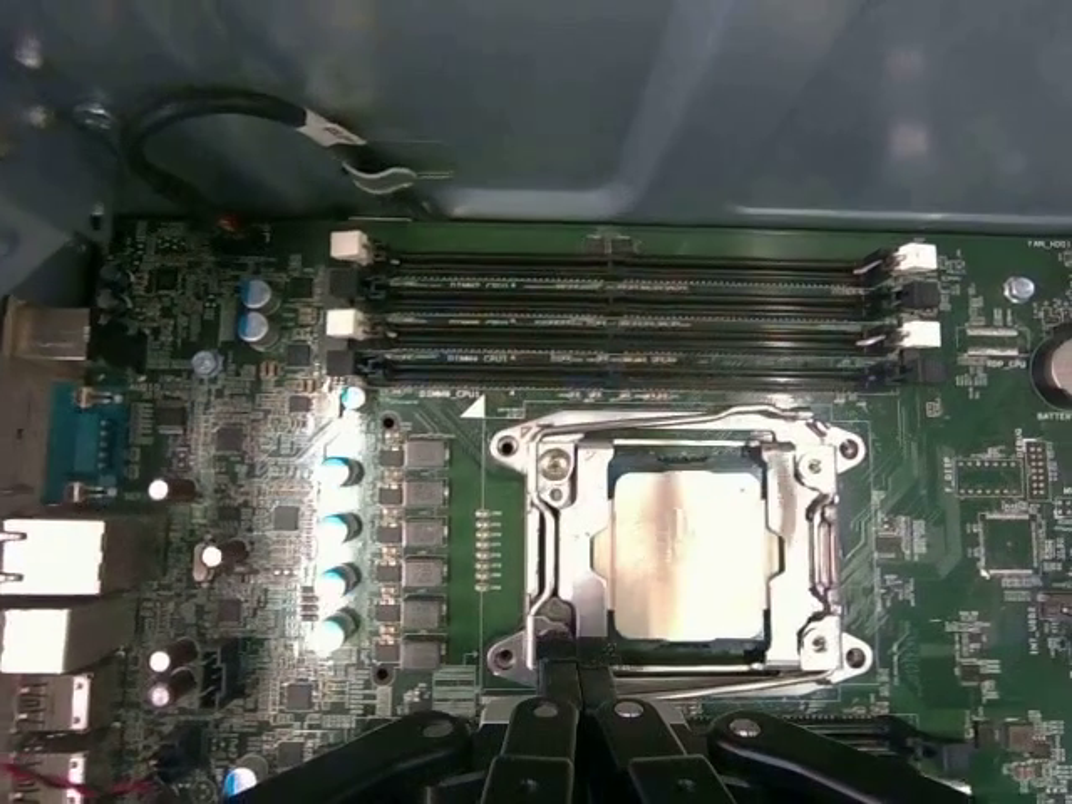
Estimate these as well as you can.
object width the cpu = 4.7 cm
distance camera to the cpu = 17.4 cm
